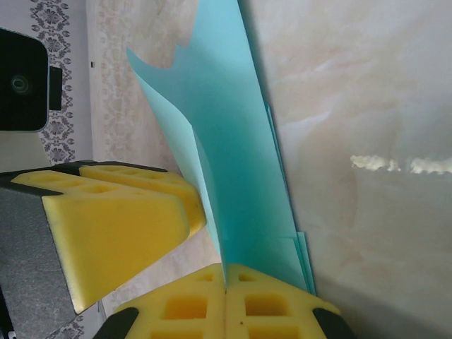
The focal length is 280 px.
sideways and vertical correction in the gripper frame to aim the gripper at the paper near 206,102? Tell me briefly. Go 0.8cm left and 4.9cm up.
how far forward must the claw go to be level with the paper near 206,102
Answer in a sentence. In the gripper's forward direction, the gap from the tips to the paper near 206,102 measures 4.4cm.
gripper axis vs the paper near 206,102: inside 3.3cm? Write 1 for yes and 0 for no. 0
